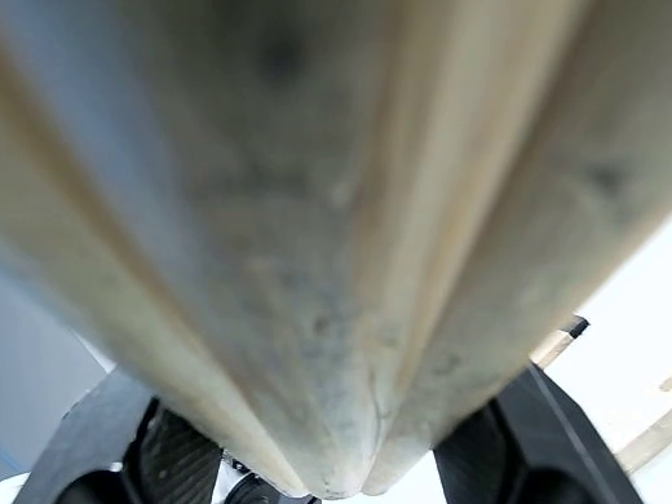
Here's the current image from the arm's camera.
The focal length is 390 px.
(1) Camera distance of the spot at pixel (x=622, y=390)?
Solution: about 33.6 cm
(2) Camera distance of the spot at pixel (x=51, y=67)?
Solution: about 3.8 cm
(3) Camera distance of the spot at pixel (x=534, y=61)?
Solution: about 3.8 cm
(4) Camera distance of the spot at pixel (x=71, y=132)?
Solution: about 4.0 cm
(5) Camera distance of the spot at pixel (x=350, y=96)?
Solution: about 3.8 cm
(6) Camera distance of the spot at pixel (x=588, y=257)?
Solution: about 4.9 cm
